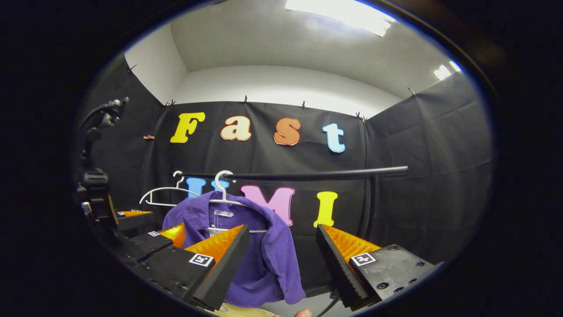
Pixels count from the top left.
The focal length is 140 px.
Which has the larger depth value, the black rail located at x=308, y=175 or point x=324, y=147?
point x=324, y=147
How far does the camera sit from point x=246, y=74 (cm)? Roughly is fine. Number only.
154
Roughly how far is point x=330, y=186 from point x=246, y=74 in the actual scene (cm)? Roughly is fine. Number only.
188
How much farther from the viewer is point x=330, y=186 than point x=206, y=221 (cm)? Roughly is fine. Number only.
66
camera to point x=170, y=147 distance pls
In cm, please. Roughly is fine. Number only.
84
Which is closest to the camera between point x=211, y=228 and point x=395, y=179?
point x=211, y=228
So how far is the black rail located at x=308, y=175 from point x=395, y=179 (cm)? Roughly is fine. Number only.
94
